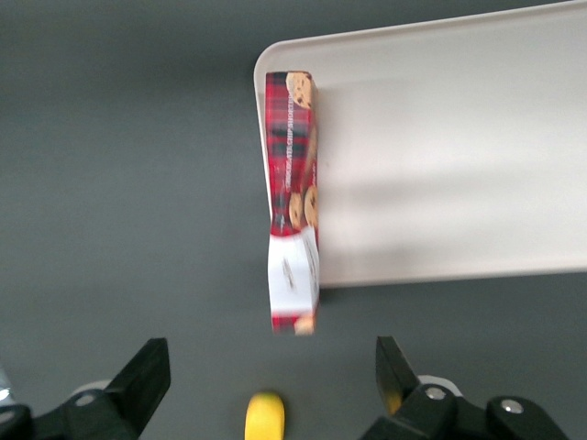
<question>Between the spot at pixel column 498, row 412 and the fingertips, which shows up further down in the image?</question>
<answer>the spot at pixel column 498, row 412</answer>
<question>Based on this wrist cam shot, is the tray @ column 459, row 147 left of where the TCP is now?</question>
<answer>no</answer>
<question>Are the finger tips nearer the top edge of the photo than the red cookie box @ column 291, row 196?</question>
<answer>no</answer>
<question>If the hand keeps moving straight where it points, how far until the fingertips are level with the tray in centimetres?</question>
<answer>about 21.4 cm</answer>
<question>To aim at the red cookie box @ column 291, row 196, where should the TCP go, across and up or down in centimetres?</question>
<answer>right by 0.9 cm, up by 5.3 cm</answer>
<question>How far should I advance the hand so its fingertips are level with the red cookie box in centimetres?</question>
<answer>about 13.8 cm</answer>
